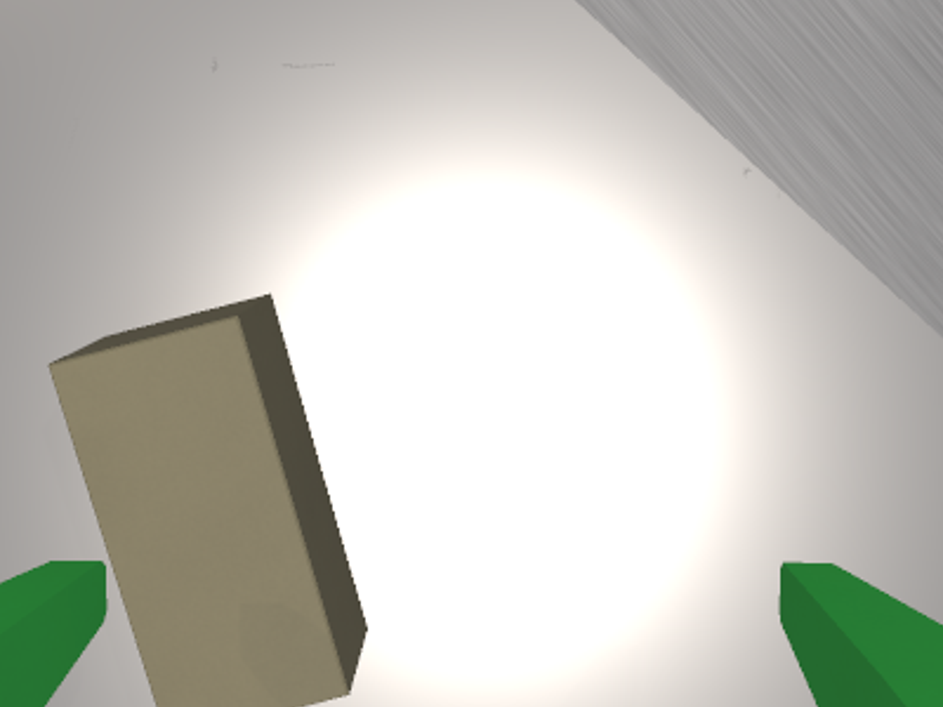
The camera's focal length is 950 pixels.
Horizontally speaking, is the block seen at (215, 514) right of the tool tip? No.
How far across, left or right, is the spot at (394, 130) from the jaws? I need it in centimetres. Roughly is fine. Left: 1 centimetre.
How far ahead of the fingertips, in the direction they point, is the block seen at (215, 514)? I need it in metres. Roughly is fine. 0.02 metres.
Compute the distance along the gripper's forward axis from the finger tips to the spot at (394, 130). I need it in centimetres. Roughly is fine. 4 centimetres.
